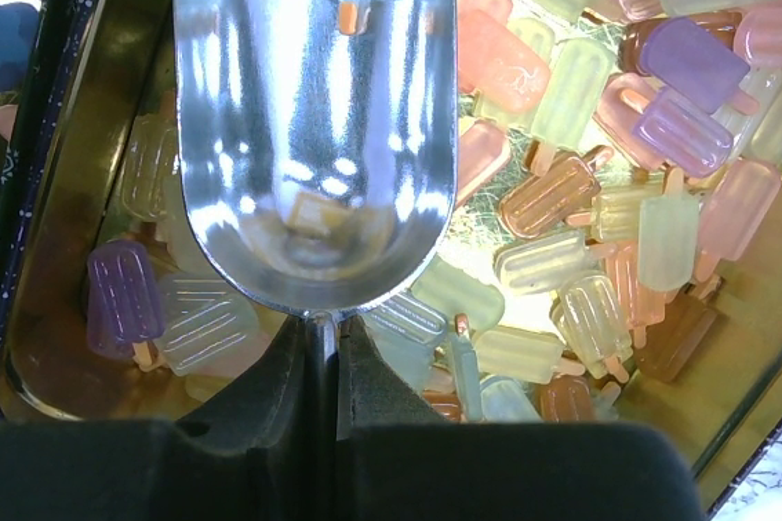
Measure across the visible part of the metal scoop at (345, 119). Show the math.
True size ≈ 5.8 cm
Edge pixels: (178, 121), (457, 118)
Size in the image = √((457 - 178)² + (121 - 118)²) = 279 px
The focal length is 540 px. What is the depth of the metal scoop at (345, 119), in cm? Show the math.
Depth = focal length × true size / size in the image = 540 × 5.8 / 279 = 11.2 cm
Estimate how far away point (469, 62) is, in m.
0.147
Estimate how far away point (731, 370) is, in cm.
13.9
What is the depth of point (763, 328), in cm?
13.4
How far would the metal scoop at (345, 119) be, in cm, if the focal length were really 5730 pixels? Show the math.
Depth = focal length × true size / size in the image = 5730 × 5.8 / 279 = 119.1 cm
